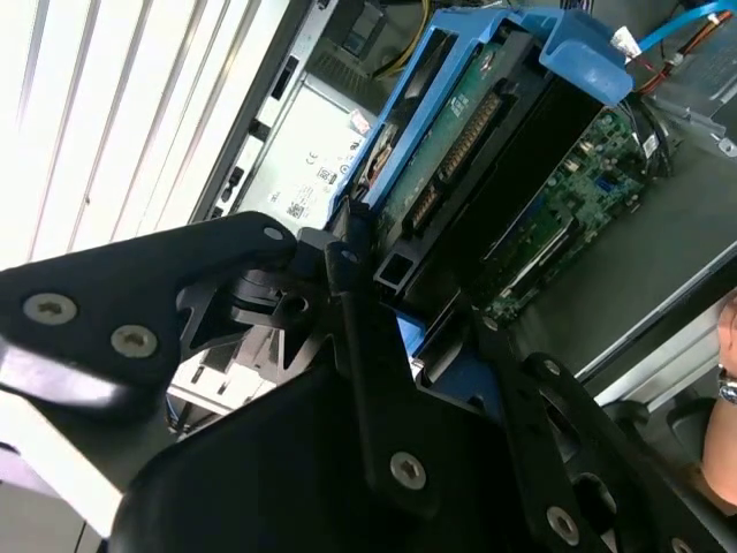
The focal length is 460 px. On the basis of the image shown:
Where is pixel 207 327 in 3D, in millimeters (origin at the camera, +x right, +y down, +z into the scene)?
(-35, 12, 100)

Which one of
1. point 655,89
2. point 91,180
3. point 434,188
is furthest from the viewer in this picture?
point 91,180

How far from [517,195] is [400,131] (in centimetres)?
6.9

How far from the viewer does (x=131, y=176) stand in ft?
1.591

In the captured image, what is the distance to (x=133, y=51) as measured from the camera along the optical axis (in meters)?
0.420

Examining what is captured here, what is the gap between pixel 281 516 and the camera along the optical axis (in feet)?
0.189

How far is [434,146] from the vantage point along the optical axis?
130 mm

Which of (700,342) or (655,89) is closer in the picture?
(655,89)

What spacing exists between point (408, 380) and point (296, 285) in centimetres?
4.0

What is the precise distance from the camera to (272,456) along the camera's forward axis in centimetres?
6.4

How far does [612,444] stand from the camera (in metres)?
0.098

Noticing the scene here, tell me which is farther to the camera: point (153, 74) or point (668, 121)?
point (153, 74)

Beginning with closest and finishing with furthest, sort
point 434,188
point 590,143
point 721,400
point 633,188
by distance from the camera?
point 434,188 < point 590,143 < point 633,188 < point 721,400

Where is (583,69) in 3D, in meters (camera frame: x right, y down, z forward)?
(0.046, -0.044, 0.097)

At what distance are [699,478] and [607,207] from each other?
60.9cm

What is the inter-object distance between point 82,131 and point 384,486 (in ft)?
1.720

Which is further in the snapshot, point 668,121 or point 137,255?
point 668,121

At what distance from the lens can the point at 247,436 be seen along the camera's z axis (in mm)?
65

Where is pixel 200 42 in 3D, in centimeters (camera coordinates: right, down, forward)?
(-15.1, -21.3, 41.5)

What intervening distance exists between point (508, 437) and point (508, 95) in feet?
0.253

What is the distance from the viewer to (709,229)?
1.155ft

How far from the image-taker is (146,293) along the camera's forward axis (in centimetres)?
7.7

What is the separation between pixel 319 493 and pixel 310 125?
26.4 cm
